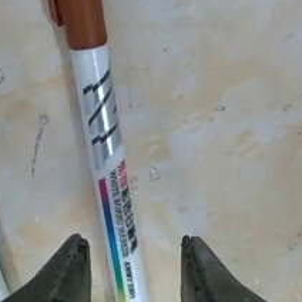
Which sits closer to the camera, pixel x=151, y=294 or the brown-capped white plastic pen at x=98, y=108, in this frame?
The brown-capped white plastic pen at x=98, y=108 is closest.
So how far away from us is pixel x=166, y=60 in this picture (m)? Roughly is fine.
0.16 meters.
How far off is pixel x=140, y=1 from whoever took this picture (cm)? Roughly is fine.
It's about 16 centimeters away.
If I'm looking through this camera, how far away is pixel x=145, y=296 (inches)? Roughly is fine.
That's 7 inches.
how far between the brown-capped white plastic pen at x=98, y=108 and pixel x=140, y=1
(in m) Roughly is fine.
approx 0.03 meters
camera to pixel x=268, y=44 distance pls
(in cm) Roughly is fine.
About 17 centimeters.
